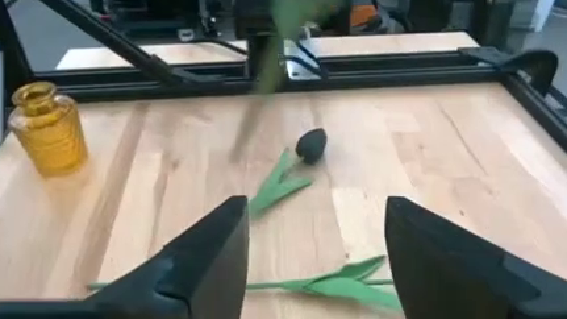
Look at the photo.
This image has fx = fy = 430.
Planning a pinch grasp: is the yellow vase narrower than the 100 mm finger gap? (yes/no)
yes
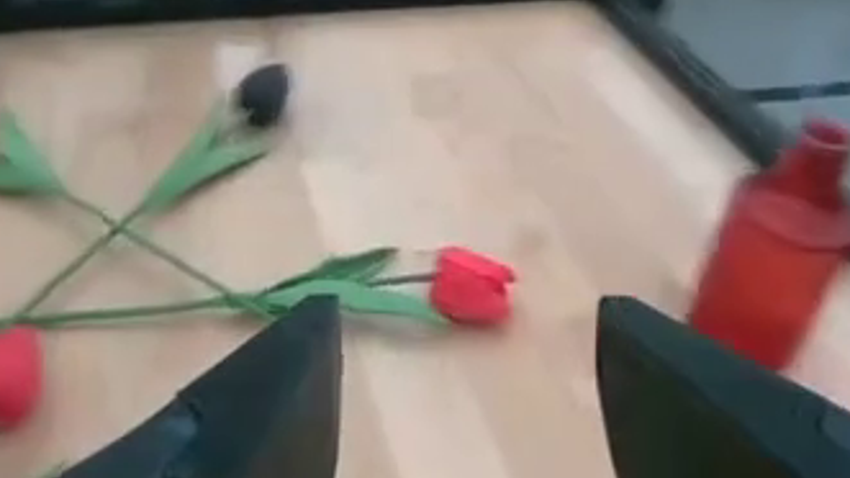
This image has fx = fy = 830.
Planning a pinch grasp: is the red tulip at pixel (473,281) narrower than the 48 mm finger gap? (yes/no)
yes
